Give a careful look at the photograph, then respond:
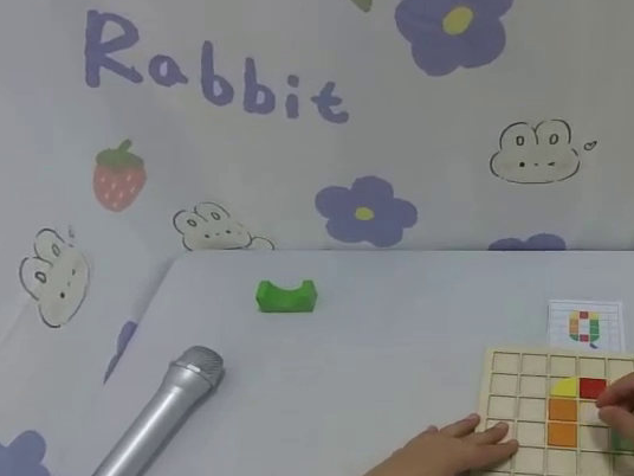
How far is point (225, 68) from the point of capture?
656 mm

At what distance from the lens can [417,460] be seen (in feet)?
1.501

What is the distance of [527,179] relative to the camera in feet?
2.156

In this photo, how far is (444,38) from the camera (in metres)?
0.572

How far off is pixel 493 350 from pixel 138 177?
17.84 inches

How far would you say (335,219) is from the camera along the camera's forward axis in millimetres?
775

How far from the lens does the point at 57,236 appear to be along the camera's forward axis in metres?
0.653

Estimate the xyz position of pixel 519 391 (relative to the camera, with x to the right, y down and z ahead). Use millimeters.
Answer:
(197, 167, 573)

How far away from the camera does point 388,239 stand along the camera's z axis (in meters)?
0.783

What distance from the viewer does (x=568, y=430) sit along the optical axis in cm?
52.5

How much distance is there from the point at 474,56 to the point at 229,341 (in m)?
0.419

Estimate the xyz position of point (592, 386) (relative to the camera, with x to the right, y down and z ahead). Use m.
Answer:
(0.266, 0.160, 0.553)

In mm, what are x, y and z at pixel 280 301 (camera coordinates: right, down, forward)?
(-40, 82, 733)

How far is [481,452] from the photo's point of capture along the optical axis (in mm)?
502

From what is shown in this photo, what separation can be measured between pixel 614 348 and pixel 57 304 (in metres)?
0.550
